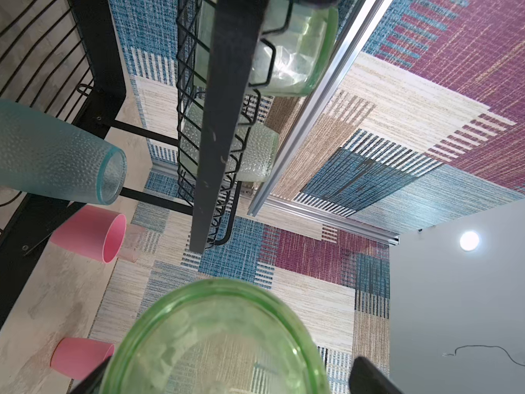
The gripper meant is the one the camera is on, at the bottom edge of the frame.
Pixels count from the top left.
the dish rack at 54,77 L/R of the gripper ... left
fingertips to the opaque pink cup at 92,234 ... 36.3 cm
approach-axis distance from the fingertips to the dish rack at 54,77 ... 30.7 cm
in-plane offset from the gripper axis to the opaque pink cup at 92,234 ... left: 21.2 cm; down: 9.9 cm
